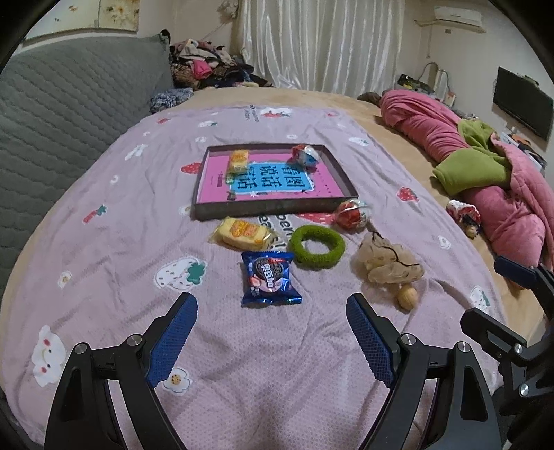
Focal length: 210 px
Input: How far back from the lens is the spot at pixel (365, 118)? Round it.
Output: About 0.93 metres.
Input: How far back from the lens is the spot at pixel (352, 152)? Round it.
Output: About 0.57 metres.
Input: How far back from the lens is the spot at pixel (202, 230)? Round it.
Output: About 0.34 metres.
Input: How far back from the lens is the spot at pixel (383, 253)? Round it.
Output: About 0.25 metres.
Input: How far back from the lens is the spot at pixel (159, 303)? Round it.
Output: About 0.24 metres.
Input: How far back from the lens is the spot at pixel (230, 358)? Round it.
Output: About 0.20 metres.
